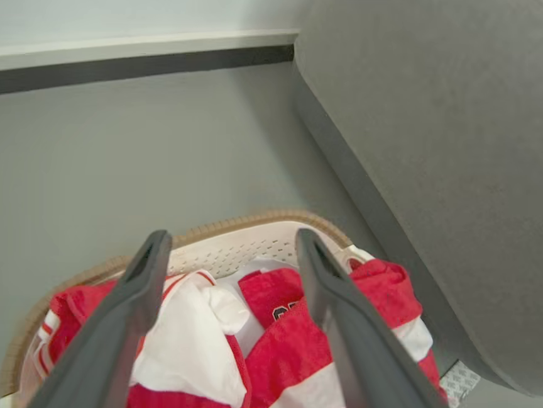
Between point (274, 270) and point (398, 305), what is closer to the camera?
point (398, 305)

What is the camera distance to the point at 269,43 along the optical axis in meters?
0.58

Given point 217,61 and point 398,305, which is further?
point 217,61

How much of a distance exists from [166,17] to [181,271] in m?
0.38

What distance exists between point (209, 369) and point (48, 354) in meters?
0.12

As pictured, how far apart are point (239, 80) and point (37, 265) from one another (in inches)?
17.89

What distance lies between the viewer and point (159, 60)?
18.78 inches

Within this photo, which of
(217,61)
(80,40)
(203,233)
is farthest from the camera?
(217,61)

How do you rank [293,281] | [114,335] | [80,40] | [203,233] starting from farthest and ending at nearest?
1. [80,40]
2. [293,281]
3. [203,233]
4. [114,335]

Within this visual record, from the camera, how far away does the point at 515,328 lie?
0.33m

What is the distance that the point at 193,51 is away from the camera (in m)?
0.50

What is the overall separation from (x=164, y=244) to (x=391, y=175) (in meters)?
0.34

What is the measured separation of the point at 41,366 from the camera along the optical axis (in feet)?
0.59

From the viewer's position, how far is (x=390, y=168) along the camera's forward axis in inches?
15.12

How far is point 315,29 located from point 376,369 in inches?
17.42

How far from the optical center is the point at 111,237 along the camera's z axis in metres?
0.35

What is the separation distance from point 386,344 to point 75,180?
16.25 inches

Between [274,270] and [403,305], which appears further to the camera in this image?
[274,270]

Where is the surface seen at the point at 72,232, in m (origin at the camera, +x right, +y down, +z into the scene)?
(-0.238, 0.033, 0.335)

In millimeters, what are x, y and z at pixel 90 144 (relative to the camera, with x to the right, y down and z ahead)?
(-253, -84, 398)

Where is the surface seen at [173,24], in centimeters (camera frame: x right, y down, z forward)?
(-14.7, -27.2, 44.8)

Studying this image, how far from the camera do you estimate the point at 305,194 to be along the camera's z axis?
0.51 m

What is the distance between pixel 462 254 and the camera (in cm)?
34.6
